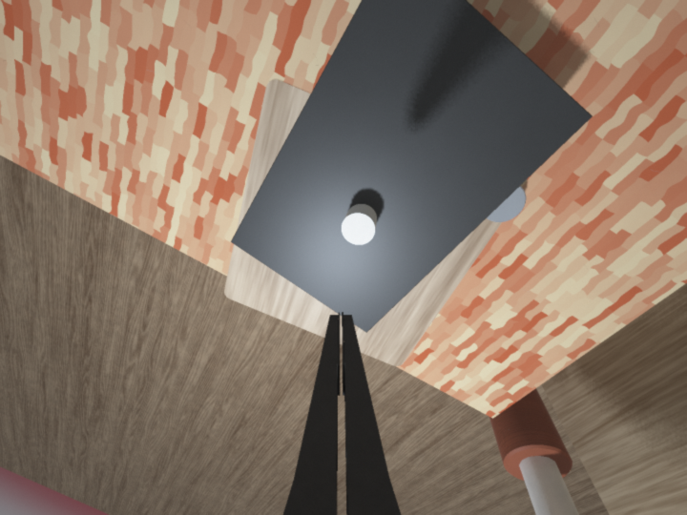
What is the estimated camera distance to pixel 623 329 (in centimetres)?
50.8

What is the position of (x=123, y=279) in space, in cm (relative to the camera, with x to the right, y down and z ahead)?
(-112.8, 11.5, 150.0)

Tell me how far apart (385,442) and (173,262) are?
156.1cm

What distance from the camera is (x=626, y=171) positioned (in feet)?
0.855

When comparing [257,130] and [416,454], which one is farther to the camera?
[416,454]

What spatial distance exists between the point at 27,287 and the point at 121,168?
6.650ft

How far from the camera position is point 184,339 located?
1626mm

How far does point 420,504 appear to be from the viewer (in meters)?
1.987

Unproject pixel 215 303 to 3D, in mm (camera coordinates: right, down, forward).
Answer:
(-645, 233, 1470)

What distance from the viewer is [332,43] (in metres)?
0.254

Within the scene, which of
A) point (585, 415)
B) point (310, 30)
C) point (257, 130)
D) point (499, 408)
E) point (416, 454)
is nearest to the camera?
point (310, 30)

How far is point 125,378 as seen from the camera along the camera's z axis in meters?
1.887

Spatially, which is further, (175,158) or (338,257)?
(175,158)

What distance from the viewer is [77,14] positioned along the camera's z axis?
0.907 ft

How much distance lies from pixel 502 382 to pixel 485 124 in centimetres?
34.4

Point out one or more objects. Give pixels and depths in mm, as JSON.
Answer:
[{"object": "cap", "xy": [359, 224], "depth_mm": 219}, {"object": "box", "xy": [403, 152], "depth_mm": 214}]

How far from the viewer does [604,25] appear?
0.724 feet

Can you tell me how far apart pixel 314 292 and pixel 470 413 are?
5.304 feet
